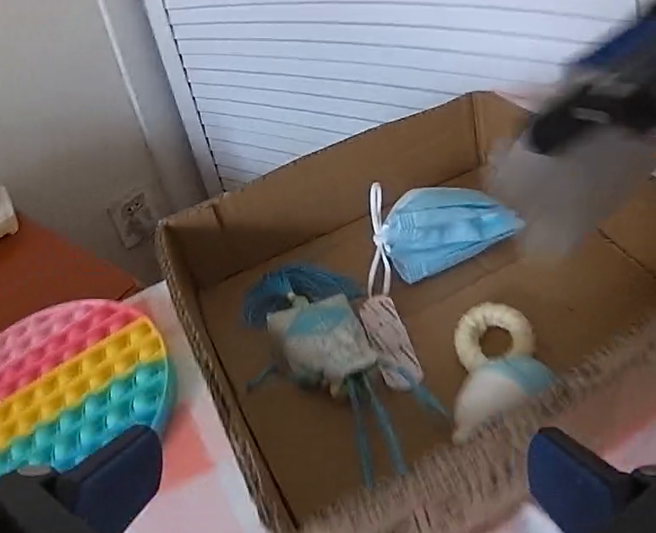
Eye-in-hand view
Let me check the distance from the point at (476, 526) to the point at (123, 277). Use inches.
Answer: 17.4 inches
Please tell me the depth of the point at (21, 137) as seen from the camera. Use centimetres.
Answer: 84.7 centimetres
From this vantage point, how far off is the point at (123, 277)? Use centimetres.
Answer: 59.1 centimetres
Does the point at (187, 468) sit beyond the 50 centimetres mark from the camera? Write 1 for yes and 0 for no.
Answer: 0
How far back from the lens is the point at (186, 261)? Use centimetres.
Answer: 41.0 centimetres
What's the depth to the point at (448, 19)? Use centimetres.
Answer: 59.4 centimetres
